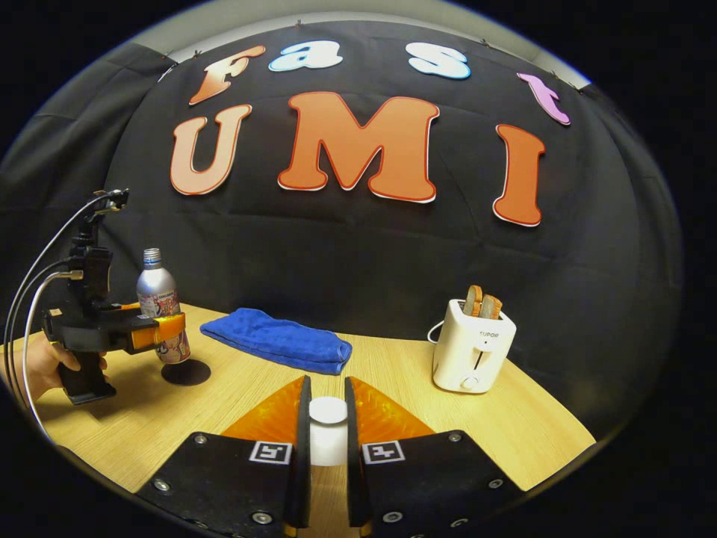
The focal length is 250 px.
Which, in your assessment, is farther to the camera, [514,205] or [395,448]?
[514,205]

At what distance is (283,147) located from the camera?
51.5cm

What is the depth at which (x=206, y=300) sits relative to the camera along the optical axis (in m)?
0.63

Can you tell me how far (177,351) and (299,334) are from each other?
304 mm

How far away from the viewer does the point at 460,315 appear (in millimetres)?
421

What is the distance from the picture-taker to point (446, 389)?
1.290 ft

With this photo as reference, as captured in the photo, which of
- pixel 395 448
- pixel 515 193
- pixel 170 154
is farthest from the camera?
pixel 170 154

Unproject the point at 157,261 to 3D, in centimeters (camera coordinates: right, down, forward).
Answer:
(-29.2, -1.4, 25.9)

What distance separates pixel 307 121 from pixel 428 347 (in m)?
0.75

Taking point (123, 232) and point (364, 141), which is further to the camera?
point (123, 232)

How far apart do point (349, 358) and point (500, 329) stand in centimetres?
33.5

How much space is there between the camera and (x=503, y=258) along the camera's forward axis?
1.747ft

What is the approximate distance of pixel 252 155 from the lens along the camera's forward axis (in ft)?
1.72

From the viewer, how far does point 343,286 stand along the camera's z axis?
1.974 ft

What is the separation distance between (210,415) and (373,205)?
570 mm

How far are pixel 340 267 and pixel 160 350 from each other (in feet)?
1.47

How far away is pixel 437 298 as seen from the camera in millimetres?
590

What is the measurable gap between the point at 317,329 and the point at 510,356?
59.9cm

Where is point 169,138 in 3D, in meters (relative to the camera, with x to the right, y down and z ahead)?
(-0.632, -0.537, 0.512)

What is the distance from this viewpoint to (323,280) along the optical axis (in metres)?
0.60

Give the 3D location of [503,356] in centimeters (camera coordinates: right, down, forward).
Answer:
(27.1, 17.3, 35.2)

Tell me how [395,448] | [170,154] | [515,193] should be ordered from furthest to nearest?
[170,154] → [515,193] → [395,448]
